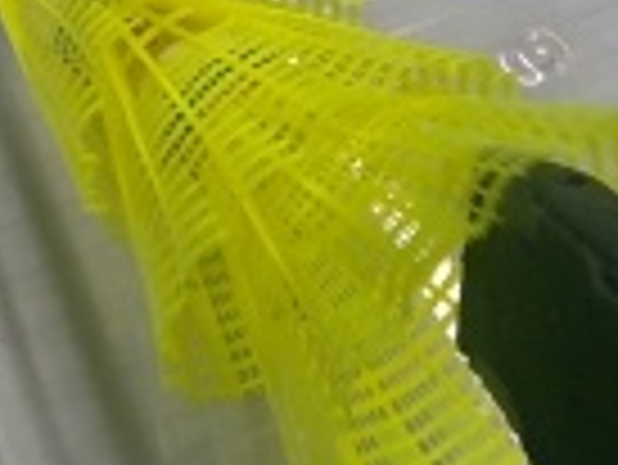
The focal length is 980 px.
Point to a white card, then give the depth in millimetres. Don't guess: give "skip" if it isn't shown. skip
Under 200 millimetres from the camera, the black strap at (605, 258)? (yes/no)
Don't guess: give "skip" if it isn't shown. skip
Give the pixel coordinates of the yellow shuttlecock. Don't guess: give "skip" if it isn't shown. (286, 178)
